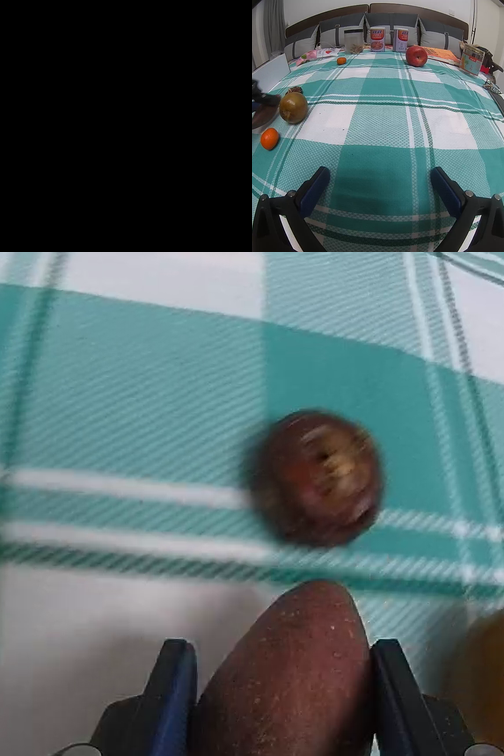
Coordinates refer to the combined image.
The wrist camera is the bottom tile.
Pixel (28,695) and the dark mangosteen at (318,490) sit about 9.6 cm from each other.
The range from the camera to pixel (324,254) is 22.4 cm.
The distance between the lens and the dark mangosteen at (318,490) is 15.0 cm.
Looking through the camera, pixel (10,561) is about 13.9 cm away.
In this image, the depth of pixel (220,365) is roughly 18.3 cm.
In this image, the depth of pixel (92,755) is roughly 7.3 cm.
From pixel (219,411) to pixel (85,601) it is 7.5 cm.
